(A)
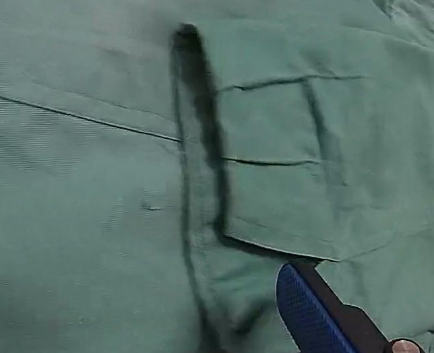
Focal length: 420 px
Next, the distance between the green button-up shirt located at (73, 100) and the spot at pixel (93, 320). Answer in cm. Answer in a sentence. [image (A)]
The distance of the green button-up shirt located at (73, 100) from the spot at pixel (93, 320) is about 7.2 cm.

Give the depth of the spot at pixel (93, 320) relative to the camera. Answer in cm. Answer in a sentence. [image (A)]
The depth at the spot at pixel (93, 320) is 12.4 cm.

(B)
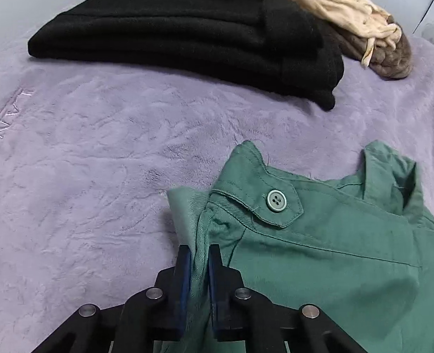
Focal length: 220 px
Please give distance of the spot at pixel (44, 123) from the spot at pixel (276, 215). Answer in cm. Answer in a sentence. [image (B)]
The actual distance between the spot at pixel (44, 123) and the spot at pixel (276, 215) is close to 23.9 cm.

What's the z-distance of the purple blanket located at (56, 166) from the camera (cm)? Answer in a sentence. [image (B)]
The purple blanket located at (56, 166) has a depth from the camera of 15.4 cm.

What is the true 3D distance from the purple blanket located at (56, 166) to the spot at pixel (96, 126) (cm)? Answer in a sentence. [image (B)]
In the real scene, the purple blanket located at (56, 166) and the spot at pixel (96, 126) are separated by 5.3 cm, point to point.

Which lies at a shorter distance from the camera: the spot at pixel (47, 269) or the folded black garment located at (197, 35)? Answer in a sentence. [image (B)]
For the spot at pixel (47, 269) versus the folded black garment located at (197, 35), closer to the camera is the spot at pixel (47, 269).

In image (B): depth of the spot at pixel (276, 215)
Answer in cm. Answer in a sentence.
From where the picture was taken, the spot at pixel (276, 215) is about 14.6 cm away.

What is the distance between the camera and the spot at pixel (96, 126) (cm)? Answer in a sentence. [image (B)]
Measured from the camera, the spot at pixel (96, 126) is 17.9 cm away.

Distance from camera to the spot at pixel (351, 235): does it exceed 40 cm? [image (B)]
No.

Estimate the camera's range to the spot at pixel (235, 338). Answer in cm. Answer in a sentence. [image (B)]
From where the picture was taken, the spot at pixel (235, 338) is about 6.3 cm away.

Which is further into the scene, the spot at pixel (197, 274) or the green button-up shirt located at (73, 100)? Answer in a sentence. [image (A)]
Comparing the green button-up shirt located at (73, 100) and the spot at pixel (197, 274), the more distant object is the spot at pixel (197, 274).

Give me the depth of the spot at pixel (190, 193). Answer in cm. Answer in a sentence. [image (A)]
The distance from the camera to the spot at pixel (190, 193) is 14.9 cm.

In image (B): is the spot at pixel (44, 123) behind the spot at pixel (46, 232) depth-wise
Yes.

